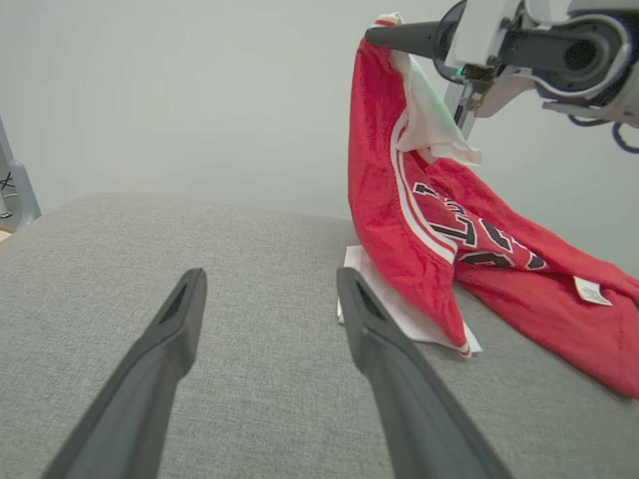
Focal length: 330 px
Q1. What's the z-distance of pixel (513, 180) from the camera? Roughly is fine. Spell it out.
A1. Seventy-two centimetres.

Q2. At what distance from the camera does pixel (454, 40) appear? Roughly is fine. Spell it out.
A2. Twenty centimetres.

Q3. What is the depth value of pixel (8, 302)? Roughly is fine. Spell it out.
A3. Twenty-two centimetres.

Q4. What's the extra depth of pixel (558, 205) beyond pixel (138, 309)? Roughly is fine. Spell it out.
A4. Fifty-two centimetres.

